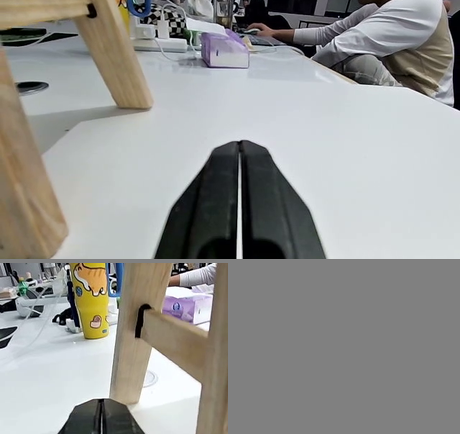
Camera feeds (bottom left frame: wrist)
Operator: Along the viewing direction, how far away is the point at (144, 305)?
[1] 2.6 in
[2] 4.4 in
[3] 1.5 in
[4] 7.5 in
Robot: [4] 7.5 in
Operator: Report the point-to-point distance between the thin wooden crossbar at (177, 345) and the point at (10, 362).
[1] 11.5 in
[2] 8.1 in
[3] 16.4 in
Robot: [3] 16.4 in
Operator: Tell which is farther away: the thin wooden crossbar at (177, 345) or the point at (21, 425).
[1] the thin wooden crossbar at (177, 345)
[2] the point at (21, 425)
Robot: [2] the point at (21, 425)
